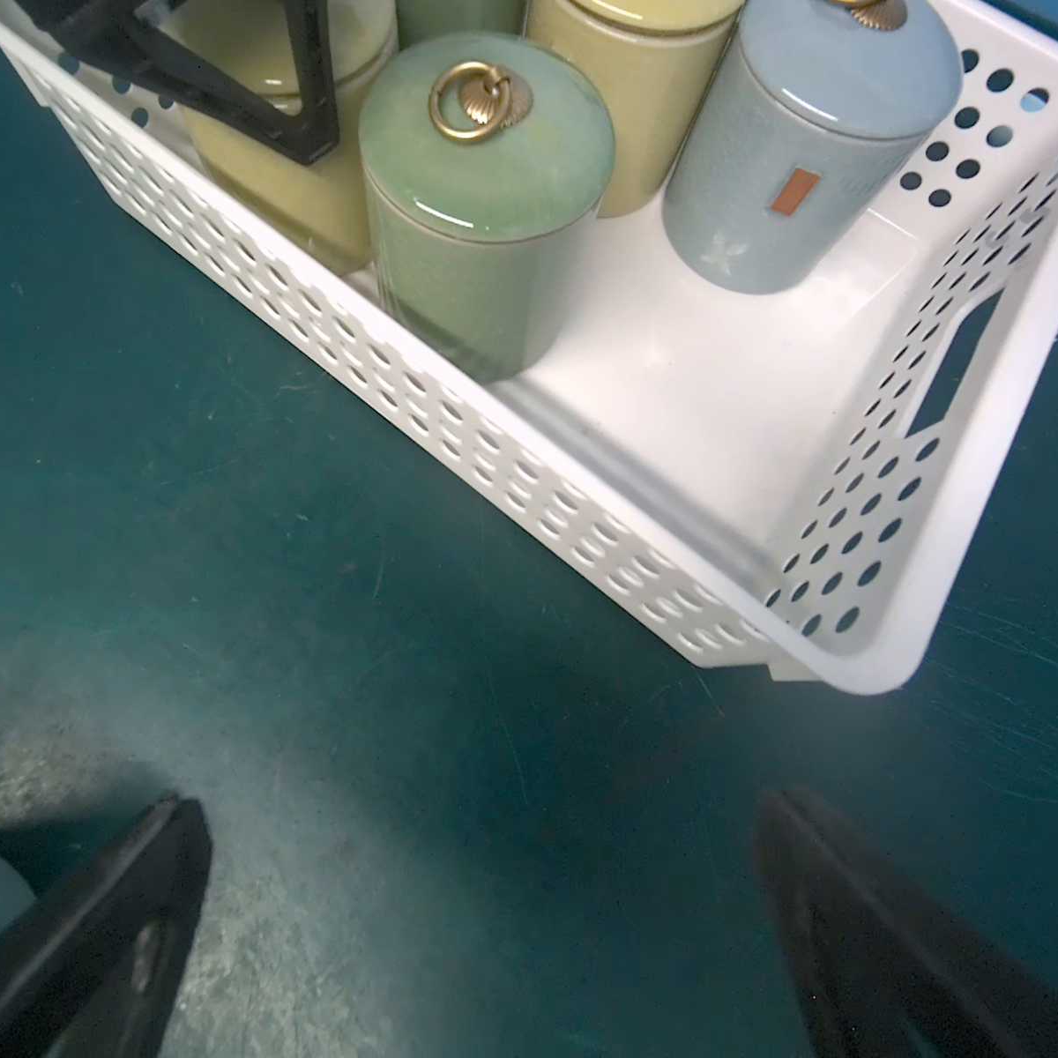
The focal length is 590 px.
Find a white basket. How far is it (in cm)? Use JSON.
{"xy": [691, 450], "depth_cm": 25.8}
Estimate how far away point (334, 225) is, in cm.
23.7
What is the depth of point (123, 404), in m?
0.240
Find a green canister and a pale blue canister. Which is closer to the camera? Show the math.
Green canister: at (485, 122), depth: about 17.5 cm
Pale blue canister: at (838, 82), depth: about 20.3 cm
Comparison: 17.5 < 20.3
Answer: green canister
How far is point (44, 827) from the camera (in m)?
0.191
